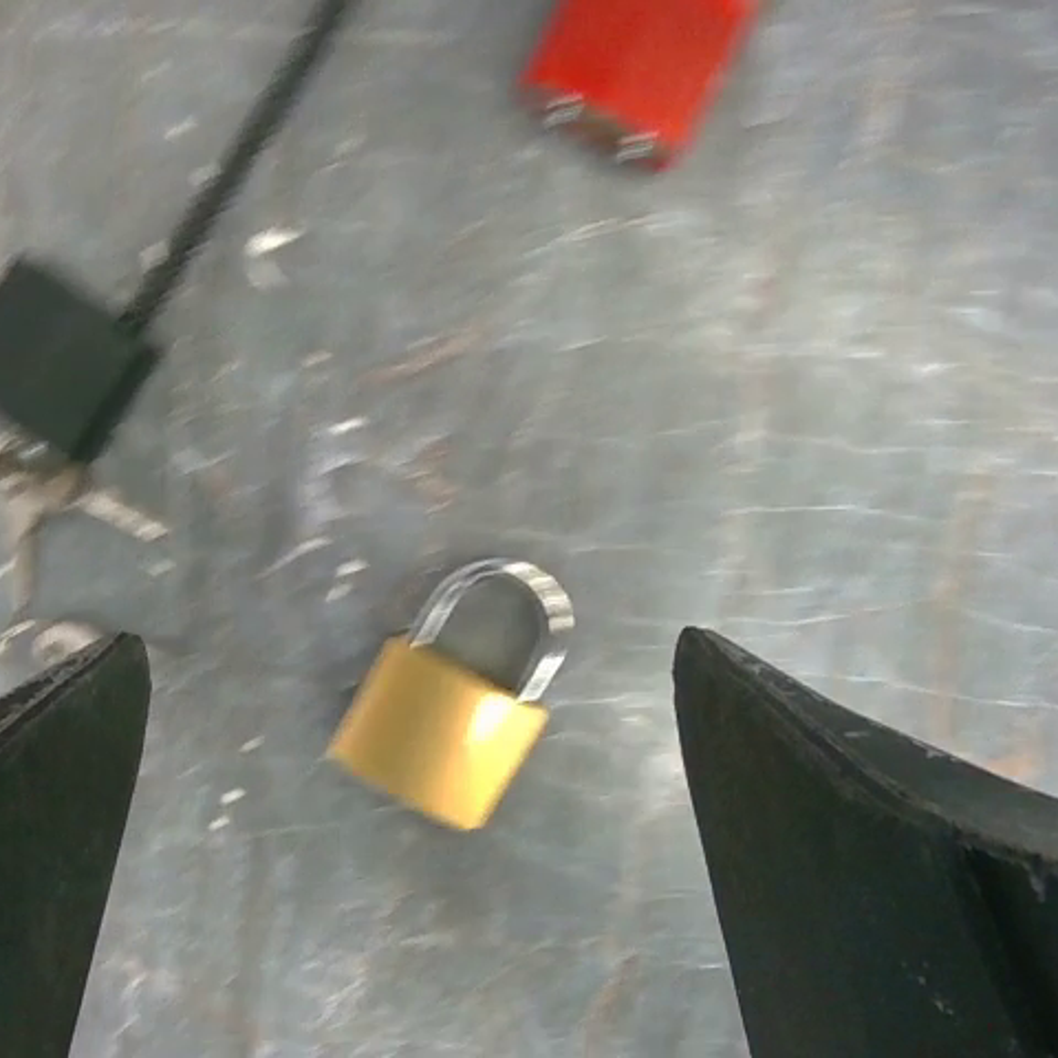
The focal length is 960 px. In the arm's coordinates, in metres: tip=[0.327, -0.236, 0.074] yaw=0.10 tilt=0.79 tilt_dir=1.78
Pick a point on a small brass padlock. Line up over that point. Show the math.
Small brass padlock: at (435, 737)
Going straight down, the gripper lands at: (439, 590)
Offset right in the picture ≈ -0.001 m
Offset up in the picture ≈ -0.029 m
Picture right, in the arm's axes = (cos(yaw), sin(yaw)) = (cos(0.10), sin(0.10)) = (0.995, 0.100)
Picture up, in the arm's axes = (-sin(yaw), cos(yaw)) = (-0.100, 0.995)
Move = offset right × picture right + offset up × picture up = -0.001 × (0.995, 0.100) + (-0.029) × (-0.100, 0.995) = (0.002, -0.029) m
Goal = tip + move = (0.327, -0.236) + (0.002, -0.029) = (0.329, -0.265) m
Distance to move = √(0.002² + (-0.029)²) = 0.029 m
Already lined up (within 0.02 m)? 0.029 ≥ 0.02, so no
